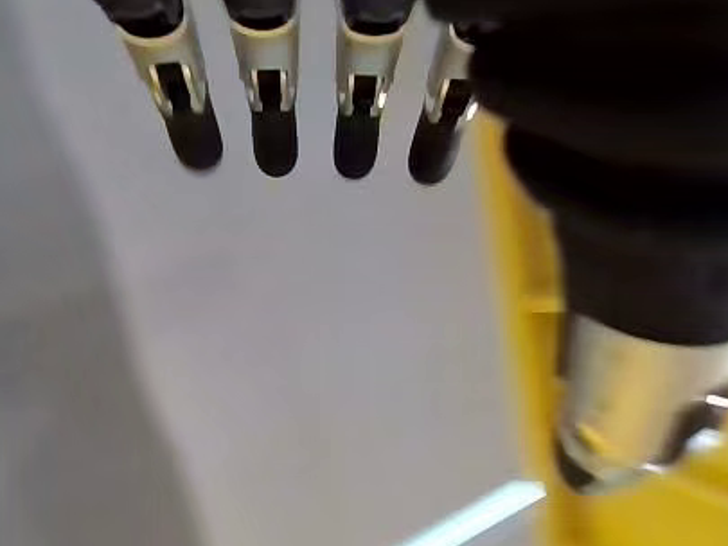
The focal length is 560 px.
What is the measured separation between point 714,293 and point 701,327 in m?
0.016

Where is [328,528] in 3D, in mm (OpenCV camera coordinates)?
(-52, 379, 800)

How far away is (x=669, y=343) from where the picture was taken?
16.6 cm

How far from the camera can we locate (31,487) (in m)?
0.640

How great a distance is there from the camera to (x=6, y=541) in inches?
24.60

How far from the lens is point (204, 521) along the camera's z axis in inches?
28.60

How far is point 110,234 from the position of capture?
68.9 centimetres

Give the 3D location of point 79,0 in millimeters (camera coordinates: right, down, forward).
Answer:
(-348, -333, 694)

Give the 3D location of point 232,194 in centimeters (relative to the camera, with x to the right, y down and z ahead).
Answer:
(-17.8, -10.5, 76.3)

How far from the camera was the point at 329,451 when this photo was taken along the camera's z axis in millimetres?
810

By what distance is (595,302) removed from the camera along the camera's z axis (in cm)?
16.0

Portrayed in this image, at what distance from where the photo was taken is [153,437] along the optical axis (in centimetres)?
70.3

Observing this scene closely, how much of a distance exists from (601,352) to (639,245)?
0.059 m

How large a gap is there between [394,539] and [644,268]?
2.687 feet

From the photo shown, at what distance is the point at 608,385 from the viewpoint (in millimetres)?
182

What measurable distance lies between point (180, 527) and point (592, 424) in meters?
0.679
